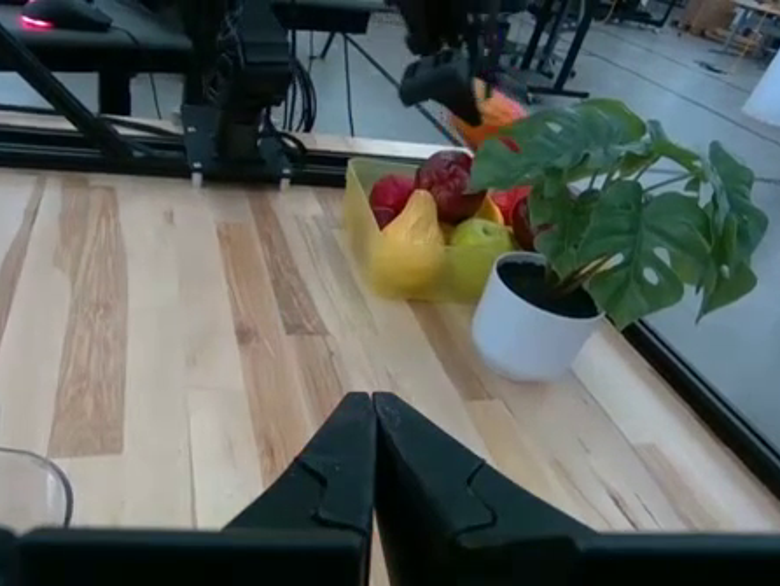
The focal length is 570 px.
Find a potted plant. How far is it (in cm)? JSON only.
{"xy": [637, 238], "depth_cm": 36.5}
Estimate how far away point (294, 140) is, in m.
0.768
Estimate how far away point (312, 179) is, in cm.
73.2
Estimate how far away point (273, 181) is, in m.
0.707
